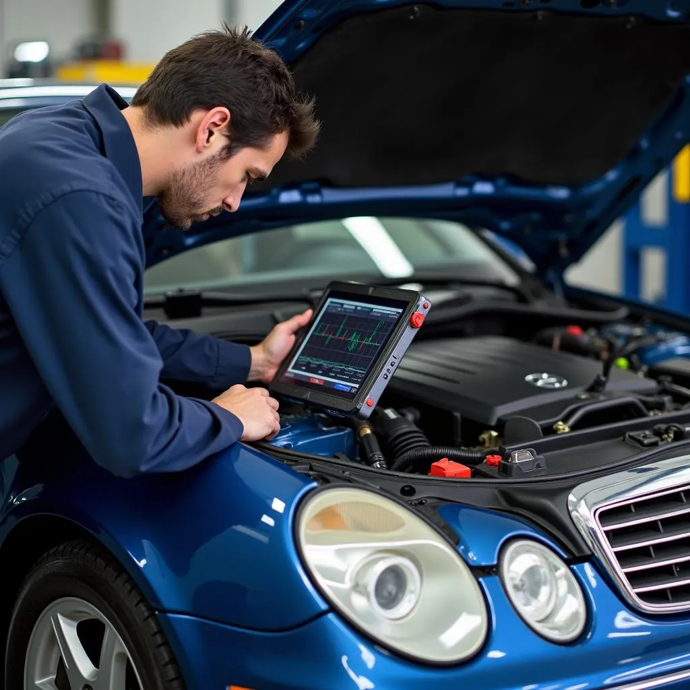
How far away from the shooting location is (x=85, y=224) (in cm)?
132

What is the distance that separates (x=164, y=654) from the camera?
139 centimetres

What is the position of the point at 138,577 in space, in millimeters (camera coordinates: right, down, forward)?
(-306, 344, 1408)

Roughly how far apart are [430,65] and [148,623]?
1417mm

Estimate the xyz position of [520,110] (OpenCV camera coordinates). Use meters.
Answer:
(0.46, -0.62, 2.50)

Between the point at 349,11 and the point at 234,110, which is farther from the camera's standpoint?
the point at 349,11

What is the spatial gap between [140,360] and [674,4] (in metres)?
1.57

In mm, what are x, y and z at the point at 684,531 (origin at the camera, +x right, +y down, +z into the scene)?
(567, 311, 1590)

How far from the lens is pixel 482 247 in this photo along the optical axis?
3.19m

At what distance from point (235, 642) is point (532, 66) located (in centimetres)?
161

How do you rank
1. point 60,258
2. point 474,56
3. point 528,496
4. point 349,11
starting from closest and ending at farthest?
point 60,258 → point 528,496 → point 349,11 → point 474,56

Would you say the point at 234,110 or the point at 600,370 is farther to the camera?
the point at 600,370

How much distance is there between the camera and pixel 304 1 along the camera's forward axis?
1.76m

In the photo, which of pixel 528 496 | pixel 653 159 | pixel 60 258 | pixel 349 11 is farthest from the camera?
pixel 653 159

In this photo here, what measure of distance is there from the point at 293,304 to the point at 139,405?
1.18 meters

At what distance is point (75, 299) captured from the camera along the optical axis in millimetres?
1318

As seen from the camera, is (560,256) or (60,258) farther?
(560,256)

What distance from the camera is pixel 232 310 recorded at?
2.47m

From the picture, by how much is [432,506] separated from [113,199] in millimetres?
673

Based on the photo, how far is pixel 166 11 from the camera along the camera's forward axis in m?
10.7

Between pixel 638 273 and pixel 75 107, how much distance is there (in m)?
5.27

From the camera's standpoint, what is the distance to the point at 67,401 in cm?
136

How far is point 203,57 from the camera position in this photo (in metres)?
1.56
